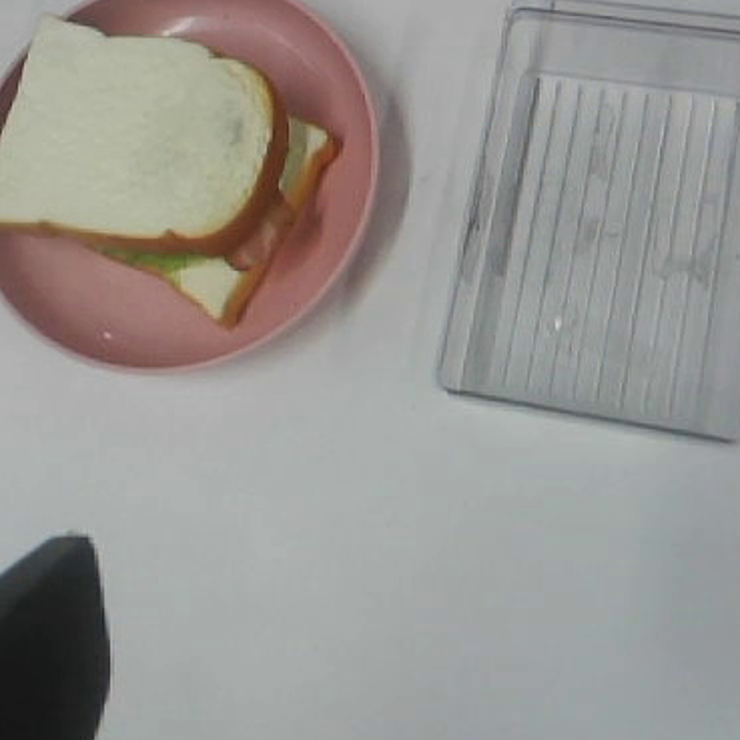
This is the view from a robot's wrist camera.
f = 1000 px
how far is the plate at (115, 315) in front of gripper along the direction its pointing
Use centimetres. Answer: Ignoring sideways offset, the plate is ahead of the fingertips along the approach axis by 36.7 centimetres.
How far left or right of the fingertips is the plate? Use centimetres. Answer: Measured sideways from the fingers, the position of the plate is 14.0 centimetres left.
